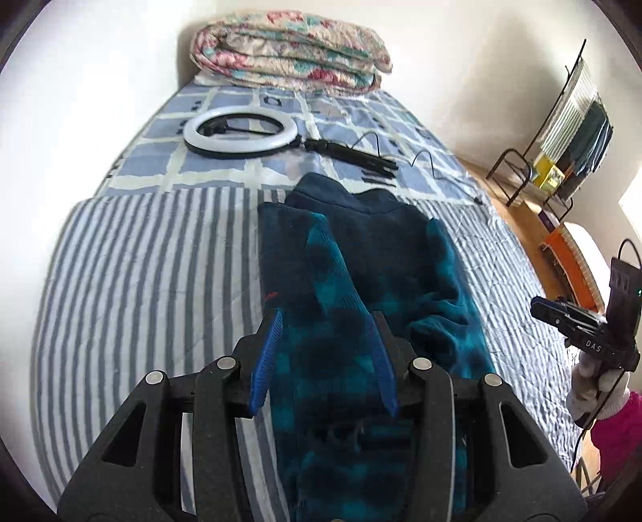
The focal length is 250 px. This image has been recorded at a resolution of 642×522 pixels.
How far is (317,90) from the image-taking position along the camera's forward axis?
0.804 metres

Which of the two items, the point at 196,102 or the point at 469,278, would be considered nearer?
the point at 469,278

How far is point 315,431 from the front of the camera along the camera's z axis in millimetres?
178

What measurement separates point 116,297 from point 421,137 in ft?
3.278

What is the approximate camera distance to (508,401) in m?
0.051

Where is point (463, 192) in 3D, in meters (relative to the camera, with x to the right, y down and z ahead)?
(0.407, -0.182, 0.614)

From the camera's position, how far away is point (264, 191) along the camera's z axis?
37.7cm

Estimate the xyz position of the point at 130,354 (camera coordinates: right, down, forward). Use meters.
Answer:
(-0.208, 0.108, 0.188)

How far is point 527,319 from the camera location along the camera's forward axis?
1.194 feet

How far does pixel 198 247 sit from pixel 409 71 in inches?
64.58

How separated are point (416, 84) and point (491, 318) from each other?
1593 mm

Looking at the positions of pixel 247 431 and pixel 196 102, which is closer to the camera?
pixel 247 431

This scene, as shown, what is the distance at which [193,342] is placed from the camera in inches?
8.72

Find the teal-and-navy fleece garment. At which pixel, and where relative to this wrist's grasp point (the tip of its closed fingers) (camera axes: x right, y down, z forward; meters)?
(360, 273), offset (0.045, -0.013, 0.159)

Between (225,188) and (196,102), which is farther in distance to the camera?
(196,102)

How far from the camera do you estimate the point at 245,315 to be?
257 mm

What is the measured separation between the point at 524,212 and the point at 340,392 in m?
2.207

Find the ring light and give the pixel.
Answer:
(241, 134)

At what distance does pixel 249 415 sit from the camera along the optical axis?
62 millimetres
